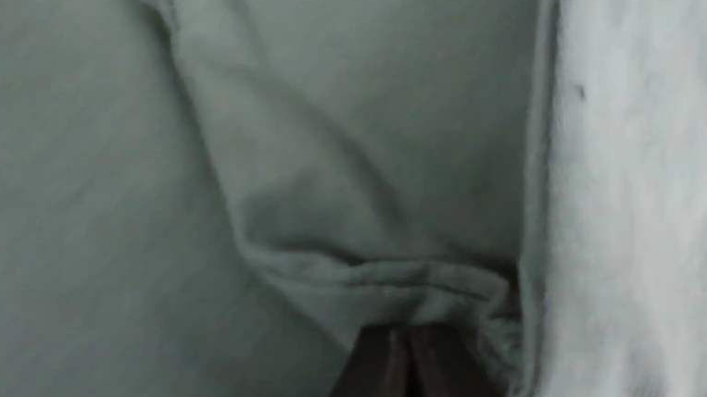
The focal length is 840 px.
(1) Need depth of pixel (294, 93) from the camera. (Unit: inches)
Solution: 4.5
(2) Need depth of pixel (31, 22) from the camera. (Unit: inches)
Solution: 4.5
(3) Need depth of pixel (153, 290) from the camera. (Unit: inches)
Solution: 4.4
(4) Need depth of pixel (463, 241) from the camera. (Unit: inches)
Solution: 4.6
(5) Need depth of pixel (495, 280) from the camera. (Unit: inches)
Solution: 4.5
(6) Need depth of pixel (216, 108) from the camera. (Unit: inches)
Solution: 4.4
